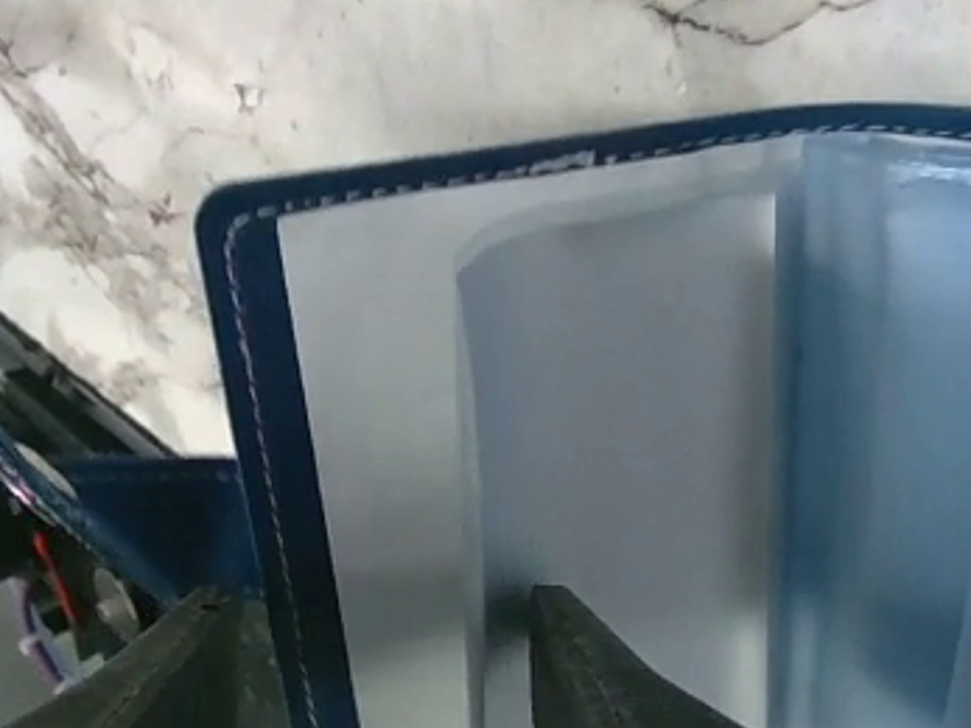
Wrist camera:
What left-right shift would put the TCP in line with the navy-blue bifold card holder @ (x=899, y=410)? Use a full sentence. The lateral shift required before the jaws line up with the navy-blue bifold card holder is 0.067 m to the right.
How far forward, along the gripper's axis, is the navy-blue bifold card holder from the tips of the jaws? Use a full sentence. The axial distance from the jaws to the navy-blue bifold card holder is 0.014 m.
